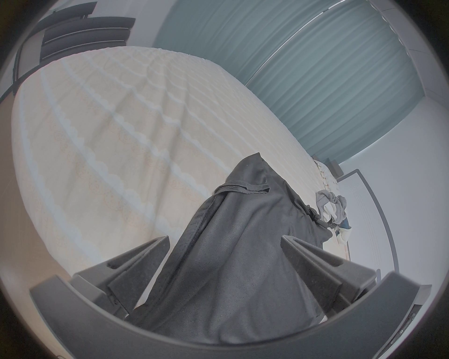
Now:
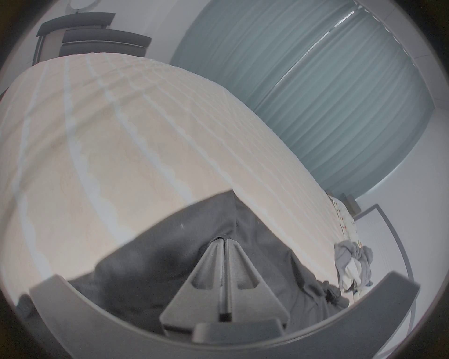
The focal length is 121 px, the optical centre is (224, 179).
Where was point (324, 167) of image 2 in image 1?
[310, 135]
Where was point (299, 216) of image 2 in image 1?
[289, 169]
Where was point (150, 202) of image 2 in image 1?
[232, 158]
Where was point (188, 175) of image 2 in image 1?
[238, 146]
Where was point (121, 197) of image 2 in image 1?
[223, 157]
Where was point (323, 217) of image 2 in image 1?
[307, 173]
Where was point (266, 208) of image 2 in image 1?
[271, 162]
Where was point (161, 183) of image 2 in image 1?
[232, 150]
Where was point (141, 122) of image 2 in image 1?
[205, 117]
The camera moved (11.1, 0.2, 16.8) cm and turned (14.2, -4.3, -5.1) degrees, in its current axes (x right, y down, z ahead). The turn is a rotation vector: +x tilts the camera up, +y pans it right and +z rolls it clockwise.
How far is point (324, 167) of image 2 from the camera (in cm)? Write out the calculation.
Match in image 1: (310, 135)
Lens distortion: too large to triangulate
Estimated depth ≈ 116.8 cm
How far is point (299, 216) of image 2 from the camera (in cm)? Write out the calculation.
Match in image 1: (289, 169)
Lens distortion: too large to triangulate
Estimated depth ≈ 28.1 cm
